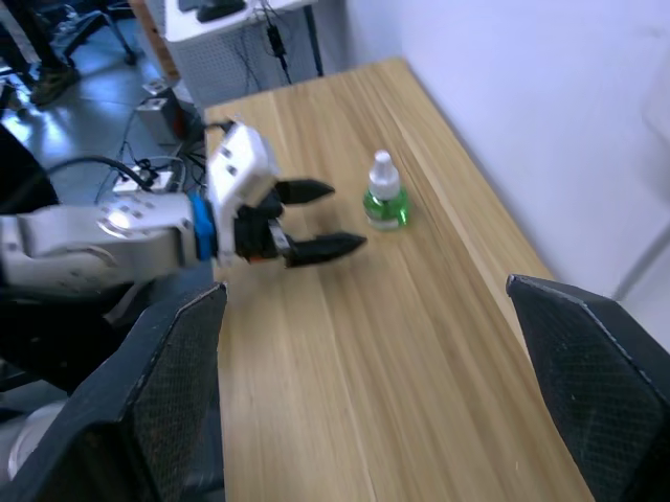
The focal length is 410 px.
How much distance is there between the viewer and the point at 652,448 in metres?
0.060

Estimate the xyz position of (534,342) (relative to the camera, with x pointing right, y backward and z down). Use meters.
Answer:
(0.045, -0.093, 0.022)

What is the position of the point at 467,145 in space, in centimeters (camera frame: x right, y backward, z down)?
(16.0, -49.4, -12.4)

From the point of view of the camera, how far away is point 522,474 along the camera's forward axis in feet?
0.924

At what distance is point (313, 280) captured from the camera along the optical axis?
1.330 ft

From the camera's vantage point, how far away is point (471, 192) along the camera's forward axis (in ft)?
1.464

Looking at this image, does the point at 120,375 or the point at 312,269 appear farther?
the point at 312,269

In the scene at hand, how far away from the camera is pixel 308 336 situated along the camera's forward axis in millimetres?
370

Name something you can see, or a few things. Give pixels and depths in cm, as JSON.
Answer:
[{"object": "bottle", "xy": [386, 199], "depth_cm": 38.8}]

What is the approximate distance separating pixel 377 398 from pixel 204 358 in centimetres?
26.8

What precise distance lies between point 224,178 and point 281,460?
21.9cm

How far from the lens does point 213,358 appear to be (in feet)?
0.307

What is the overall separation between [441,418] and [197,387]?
0.903 ft

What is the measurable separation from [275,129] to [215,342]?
1.686 ft

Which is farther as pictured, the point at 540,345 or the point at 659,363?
the point at 540,345

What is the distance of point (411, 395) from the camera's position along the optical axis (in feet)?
1.067

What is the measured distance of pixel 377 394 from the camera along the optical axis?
0.330 metres

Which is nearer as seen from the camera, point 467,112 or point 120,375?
point 120,375
